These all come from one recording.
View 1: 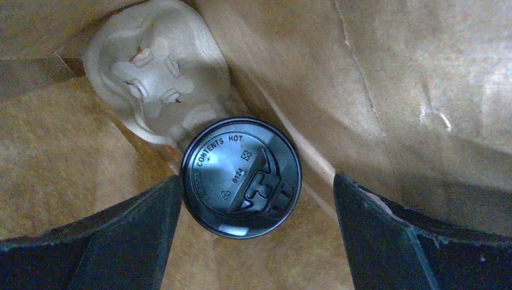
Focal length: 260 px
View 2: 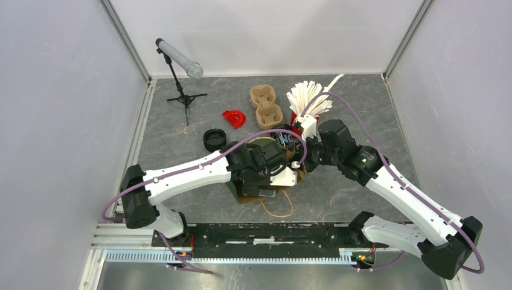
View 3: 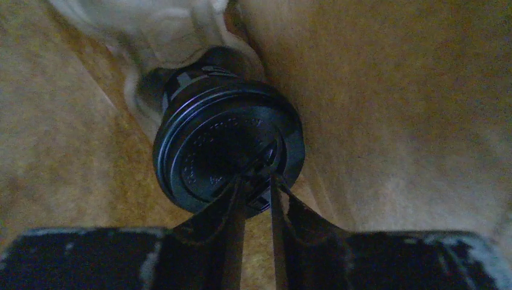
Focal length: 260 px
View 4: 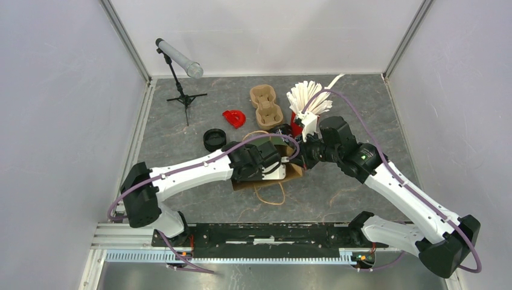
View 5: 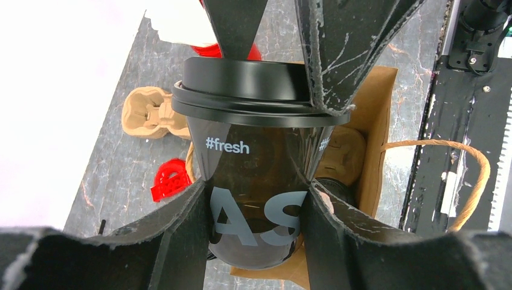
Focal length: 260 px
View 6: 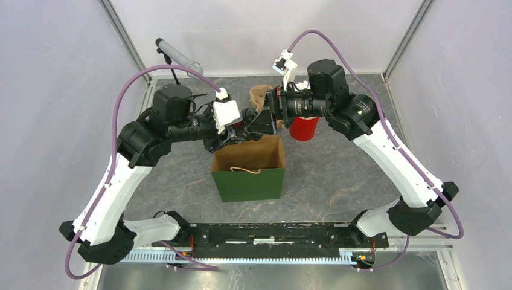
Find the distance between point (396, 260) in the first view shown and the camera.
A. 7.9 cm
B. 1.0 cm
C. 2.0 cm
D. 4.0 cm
A. 7.9 cm
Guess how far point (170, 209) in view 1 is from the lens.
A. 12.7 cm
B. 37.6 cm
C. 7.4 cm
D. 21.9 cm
A. 12.7 cm
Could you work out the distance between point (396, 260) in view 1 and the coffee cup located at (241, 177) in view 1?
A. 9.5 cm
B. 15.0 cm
A. 9.5 cm
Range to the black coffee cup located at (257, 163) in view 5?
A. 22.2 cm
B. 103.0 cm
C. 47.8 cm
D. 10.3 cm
D. 10.3 cm
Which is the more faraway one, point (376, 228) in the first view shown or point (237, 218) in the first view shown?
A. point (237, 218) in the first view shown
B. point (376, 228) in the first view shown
A. point (237, 218) in the first view shown
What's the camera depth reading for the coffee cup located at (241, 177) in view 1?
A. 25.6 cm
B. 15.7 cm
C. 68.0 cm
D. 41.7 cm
B. 15.7 cm
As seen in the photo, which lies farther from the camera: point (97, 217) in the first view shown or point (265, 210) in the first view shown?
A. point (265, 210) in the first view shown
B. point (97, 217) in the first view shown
A. point (265, 210) in the first view shown
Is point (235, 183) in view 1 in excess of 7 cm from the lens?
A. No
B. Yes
B. Yes
